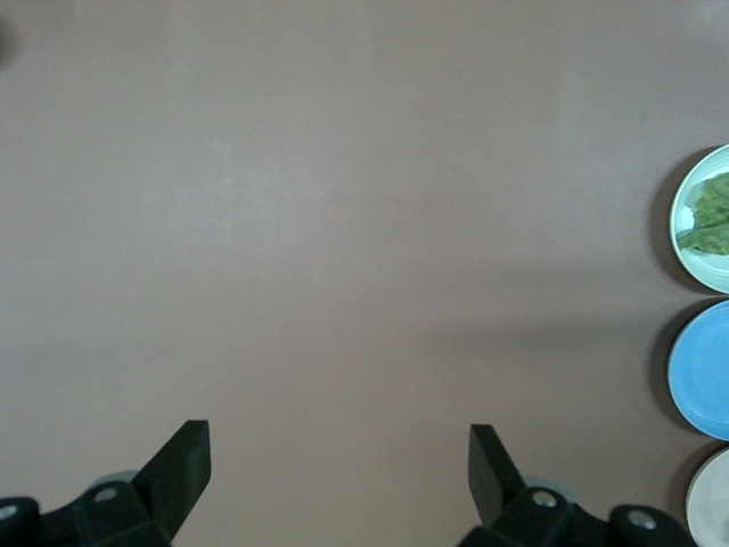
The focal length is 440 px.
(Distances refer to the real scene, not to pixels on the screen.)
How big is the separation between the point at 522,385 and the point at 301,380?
0.311 metres

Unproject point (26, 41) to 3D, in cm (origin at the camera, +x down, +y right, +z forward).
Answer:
(-32.3, -46.6, 60.0)

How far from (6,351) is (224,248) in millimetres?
362

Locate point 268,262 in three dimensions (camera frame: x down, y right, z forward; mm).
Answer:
(-22, -139, 614)

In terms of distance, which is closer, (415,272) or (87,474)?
(415,272)

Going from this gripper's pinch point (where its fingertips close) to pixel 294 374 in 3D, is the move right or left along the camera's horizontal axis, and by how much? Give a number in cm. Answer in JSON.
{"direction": "left", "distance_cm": 9.4}

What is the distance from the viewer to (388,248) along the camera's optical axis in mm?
606

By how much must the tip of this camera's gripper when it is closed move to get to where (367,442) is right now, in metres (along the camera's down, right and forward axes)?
(0.173, 0.009, 0.467)

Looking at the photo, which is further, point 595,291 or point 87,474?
point 87,474

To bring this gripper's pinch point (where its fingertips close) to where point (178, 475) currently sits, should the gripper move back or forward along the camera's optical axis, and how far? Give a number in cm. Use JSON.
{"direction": "back", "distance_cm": 3.8}

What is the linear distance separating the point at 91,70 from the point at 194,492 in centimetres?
66.5

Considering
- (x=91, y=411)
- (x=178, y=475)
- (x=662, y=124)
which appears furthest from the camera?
(x=91, y=411)

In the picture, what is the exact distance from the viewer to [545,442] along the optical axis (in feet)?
2.039

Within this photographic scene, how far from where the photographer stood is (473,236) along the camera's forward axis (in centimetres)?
60.0

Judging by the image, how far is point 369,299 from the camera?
613 mm

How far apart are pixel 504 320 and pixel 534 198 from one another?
0.170 metres

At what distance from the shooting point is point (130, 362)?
0.634 meters

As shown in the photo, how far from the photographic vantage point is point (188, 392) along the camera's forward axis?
2.083 feet

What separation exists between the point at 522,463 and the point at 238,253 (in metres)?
0.499

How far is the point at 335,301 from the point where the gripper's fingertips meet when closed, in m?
0.453

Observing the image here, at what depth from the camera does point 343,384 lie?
2.051 feet

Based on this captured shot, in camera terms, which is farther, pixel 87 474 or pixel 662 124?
pixel 87 474

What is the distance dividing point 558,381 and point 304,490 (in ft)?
1.300

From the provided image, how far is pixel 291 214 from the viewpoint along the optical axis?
60.7 cm

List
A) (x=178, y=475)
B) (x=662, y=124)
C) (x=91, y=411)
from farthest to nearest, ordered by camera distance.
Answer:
(x=91, y=411), (x=662, y=124), (x=178, y=475)

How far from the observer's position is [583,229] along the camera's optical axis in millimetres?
594

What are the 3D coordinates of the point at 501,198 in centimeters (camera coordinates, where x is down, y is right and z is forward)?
(-10.7, 18.0, 59.4)
